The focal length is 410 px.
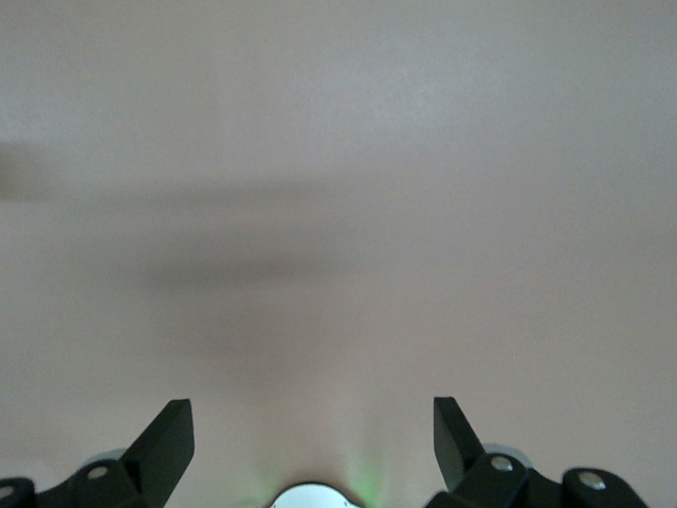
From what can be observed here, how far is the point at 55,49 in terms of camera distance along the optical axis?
512mm

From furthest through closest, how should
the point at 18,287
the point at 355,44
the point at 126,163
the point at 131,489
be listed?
the point at 18,287
the point at 126,163
the point at 355,44
the point at 131,489

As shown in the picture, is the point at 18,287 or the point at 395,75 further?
the point at 18,287

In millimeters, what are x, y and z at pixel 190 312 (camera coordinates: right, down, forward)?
(-226, 86, 616)

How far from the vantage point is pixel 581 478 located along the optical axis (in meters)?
0.097

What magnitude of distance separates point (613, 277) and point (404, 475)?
1.553 feet

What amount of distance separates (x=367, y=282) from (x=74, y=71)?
479 mm

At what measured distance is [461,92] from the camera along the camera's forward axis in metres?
0.538

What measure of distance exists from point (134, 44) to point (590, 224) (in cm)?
66.8

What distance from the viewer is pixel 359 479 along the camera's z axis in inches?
28.01

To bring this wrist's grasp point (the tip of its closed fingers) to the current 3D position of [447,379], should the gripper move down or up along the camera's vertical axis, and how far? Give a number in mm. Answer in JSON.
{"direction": "down", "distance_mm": 140}

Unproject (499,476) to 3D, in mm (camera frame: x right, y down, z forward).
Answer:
(39, 54, 99)

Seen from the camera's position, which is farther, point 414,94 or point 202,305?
point 202,305

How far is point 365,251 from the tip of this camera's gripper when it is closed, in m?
0.440

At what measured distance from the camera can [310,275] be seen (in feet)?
1.984

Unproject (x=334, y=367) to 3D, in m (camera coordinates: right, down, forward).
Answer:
(-0.010, 0.178, 0.649)

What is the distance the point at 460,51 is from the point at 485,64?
36mm

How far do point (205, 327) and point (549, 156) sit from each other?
1.828ft

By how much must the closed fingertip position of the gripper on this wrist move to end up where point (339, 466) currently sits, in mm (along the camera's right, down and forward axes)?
(7, 304, 539)

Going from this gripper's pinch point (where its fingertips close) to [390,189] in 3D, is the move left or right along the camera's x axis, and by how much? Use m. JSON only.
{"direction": "right", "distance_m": 0.080}

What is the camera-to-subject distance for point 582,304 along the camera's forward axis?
628 millimetres

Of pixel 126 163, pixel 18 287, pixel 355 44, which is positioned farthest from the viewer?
pixel 18 287

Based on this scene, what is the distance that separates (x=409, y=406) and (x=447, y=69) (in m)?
0.513

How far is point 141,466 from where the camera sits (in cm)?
11.3

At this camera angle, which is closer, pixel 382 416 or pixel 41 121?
pixel 41 121

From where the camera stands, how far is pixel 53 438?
0.670 meters

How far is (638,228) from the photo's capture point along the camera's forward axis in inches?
23.46
